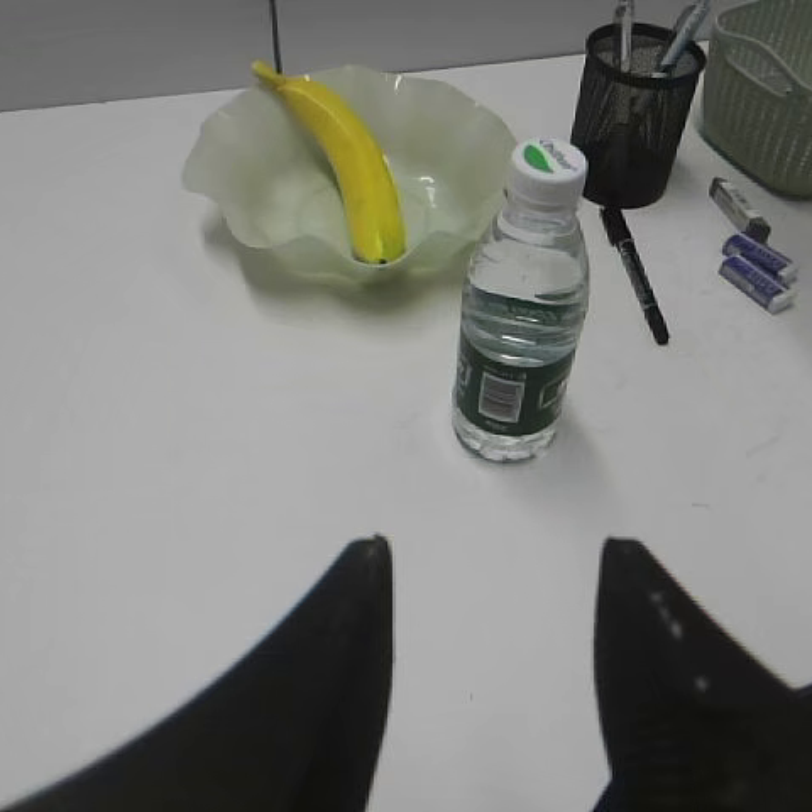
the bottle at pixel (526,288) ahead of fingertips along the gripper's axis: 24.9 cm
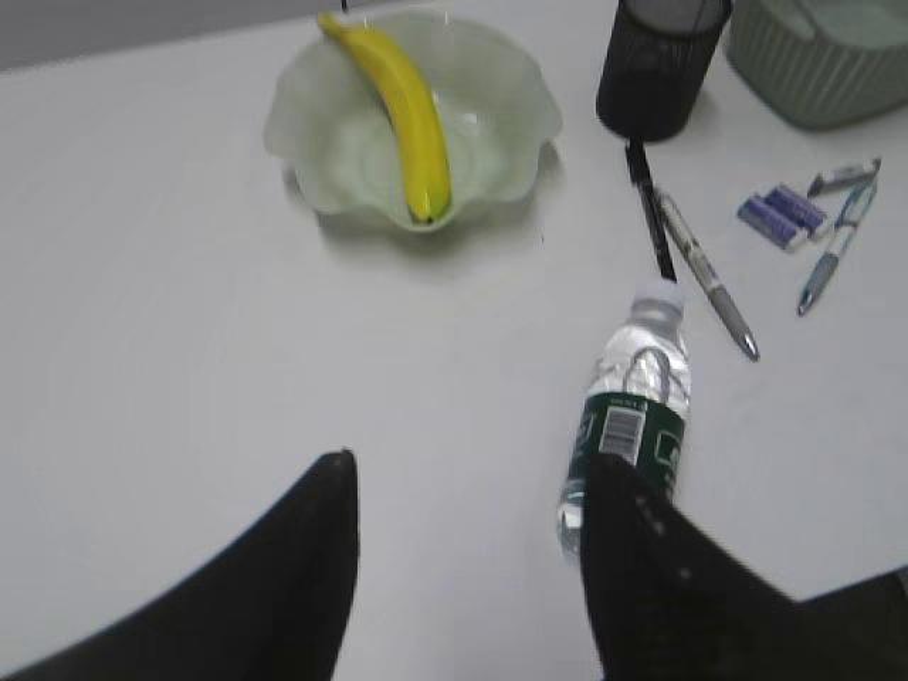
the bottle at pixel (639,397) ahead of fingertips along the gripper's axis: 25.5 cm
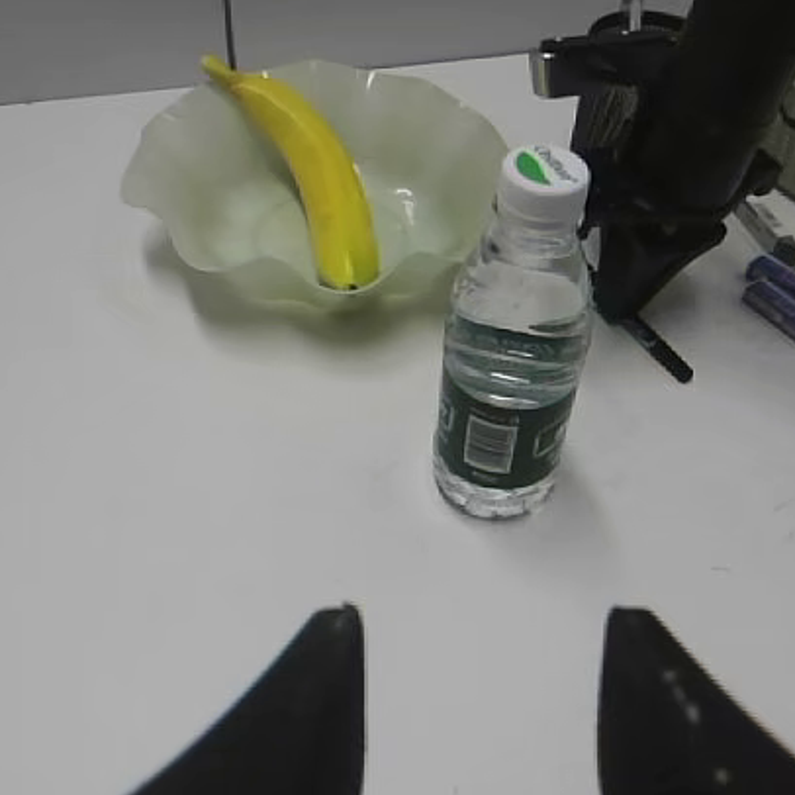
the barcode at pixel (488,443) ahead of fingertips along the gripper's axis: 27.0 cm
